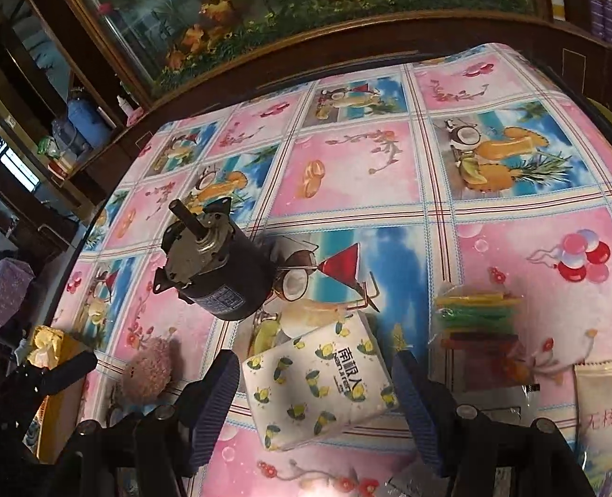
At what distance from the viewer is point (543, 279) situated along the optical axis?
128 millimetres

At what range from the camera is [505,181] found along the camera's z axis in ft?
0.585

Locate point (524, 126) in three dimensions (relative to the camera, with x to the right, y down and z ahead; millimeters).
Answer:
(196, -119, 191)

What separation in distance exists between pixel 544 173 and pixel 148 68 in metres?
1.550

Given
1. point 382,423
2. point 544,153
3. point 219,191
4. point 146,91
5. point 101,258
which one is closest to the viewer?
point 382,423

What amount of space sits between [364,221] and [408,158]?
79mm

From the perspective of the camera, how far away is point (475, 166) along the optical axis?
0.654 ft

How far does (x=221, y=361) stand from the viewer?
10.3 cm

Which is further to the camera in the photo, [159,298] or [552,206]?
[159,298]

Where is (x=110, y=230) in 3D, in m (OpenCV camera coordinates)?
(-0.311, -0.037, 0.385)

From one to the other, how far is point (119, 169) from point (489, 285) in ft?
5.511

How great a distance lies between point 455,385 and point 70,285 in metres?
0.508

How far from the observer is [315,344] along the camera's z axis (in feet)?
0.456

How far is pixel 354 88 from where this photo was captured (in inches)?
14.01

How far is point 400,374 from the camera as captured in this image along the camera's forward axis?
3.85 inches

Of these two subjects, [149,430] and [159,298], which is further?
[159,298]

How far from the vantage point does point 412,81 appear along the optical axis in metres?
0.320

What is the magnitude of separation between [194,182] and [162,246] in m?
0.192

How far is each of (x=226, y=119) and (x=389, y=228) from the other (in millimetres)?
384

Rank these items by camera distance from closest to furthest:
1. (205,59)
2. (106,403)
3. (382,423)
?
(382,423) < (106,403) < (205,59)

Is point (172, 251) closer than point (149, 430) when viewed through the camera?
No

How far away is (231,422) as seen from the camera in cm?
15.1

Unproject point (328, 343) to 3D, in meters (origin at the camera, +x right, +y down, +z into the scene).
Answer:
(0.011, 0.046, 0.137)
